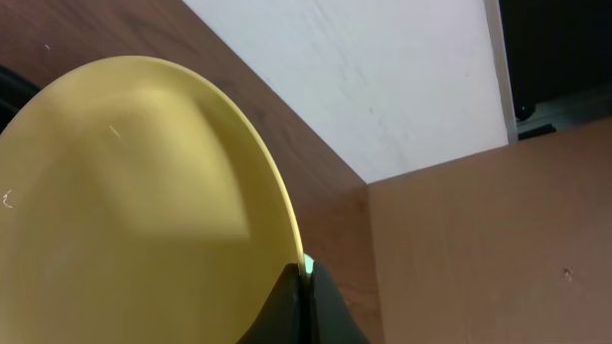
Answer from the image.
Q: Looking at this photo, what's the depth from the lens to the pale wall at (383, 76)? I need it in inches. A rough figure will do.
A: Approx. 23 inches
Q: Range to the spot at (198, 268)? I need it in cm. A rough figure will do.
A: Approx. 13 centimetres
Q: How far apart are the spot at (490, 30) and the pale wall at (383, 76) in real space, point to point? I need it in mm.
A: Approx. 175 millimetres
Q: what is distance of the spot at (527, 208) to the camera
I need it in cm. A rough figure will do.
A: Approx. 68 centimetres
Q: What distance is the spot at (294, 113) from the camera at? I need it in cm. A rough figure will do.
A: Approx. 66 centimetres
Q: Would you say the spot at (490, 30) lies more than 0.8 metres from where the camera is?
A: No
